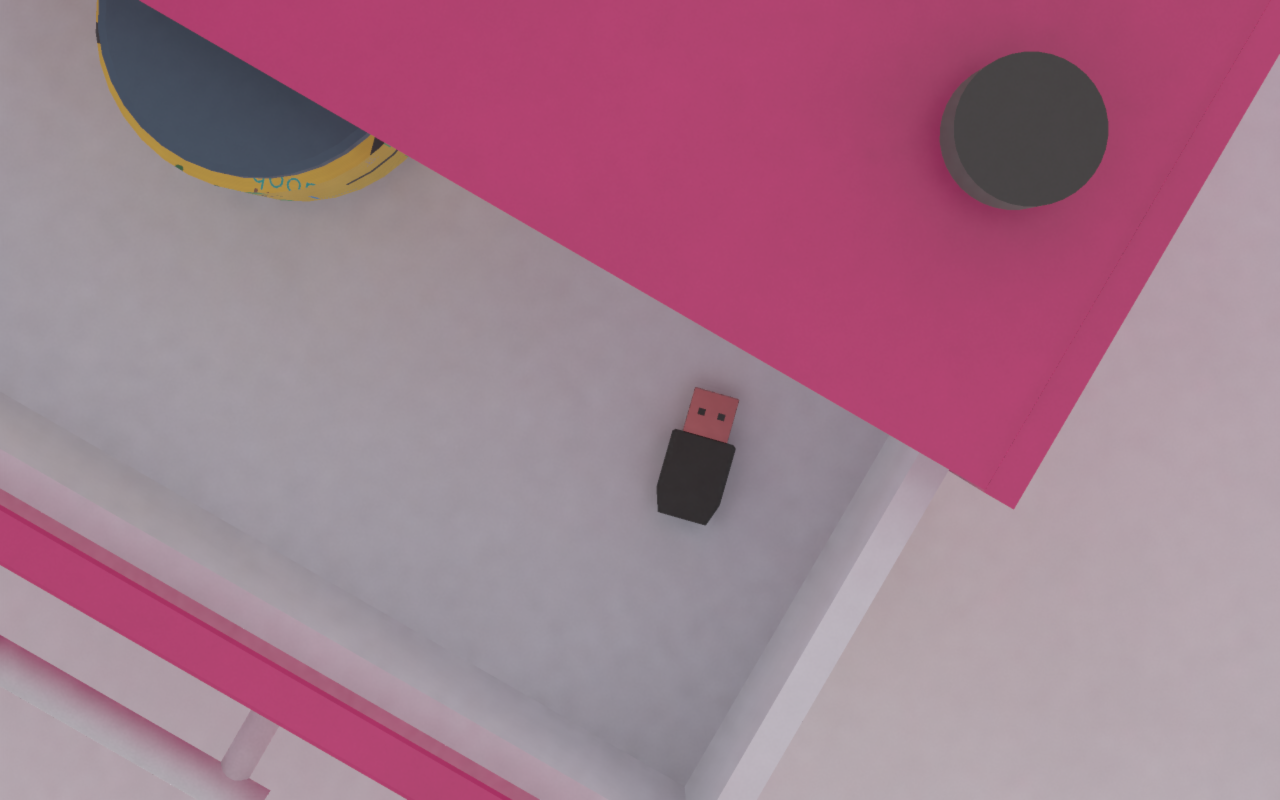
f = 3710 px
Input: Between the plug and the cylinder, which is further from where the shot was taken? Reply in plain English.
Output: The plug sits farther back.
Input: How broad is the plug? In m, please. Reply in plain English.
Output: About 0.017 m.
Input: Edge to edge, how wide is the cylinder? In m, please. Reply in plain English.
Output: Roughly 0.037 m.
